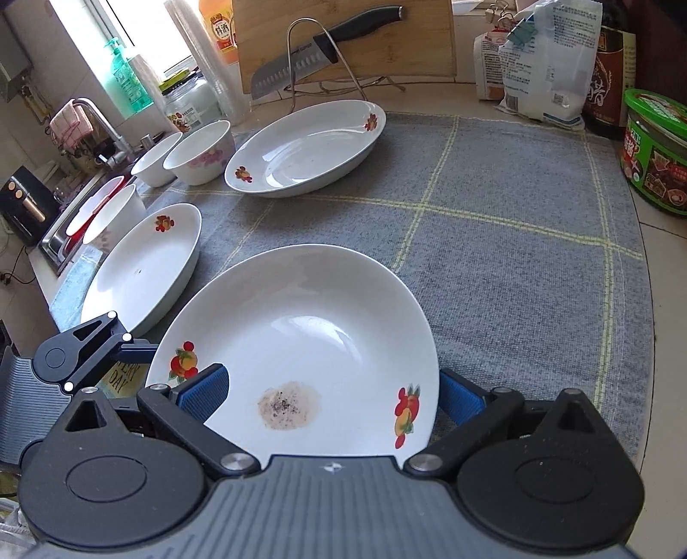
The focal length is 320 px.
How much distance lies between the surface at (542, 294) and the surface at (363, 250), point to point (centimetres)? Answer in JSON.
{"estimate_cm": 13}
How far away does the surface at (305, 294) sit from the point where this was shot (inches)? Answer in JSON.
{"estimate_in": 8}
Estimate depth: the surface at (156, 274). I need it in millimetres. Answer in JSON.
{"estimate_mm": 296}
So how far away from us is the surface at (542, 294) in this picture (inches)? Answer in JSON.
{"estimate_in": 6}
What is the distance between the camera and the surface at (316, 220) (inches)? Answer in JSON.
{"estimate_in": 10}
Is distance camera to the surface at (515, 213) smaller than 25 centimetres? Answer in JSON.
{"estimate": true}
